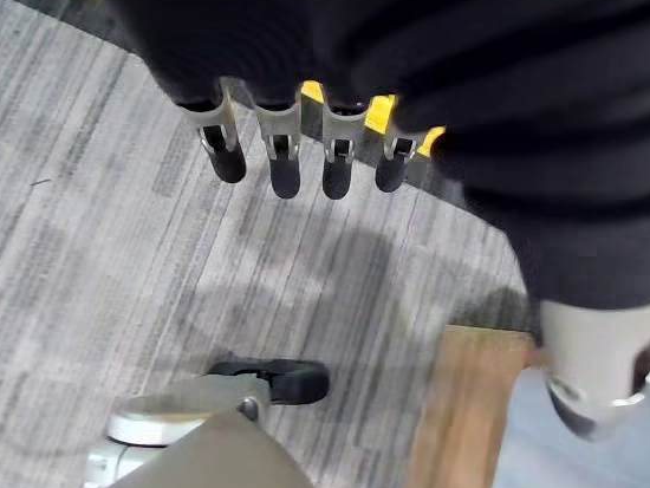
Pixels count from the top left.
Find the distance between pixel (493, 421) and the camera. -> It's 46.1 cm away.
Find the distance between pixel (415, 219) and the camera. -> It's 64.5 cm away.
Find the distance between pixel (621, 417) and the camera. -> It's 8.3 cm away.
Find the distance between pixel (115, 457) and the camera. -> It's 25.0 cm away.
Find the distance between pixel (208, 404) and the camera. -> It's 31.9 cm away.
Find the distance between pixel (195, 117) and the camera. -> It's 13.0 cm away.
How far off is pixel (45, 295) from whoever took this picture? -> About 48.9 cm from the camera.
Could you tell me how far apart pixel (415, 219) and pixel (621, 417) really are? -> approx 57.4 cm
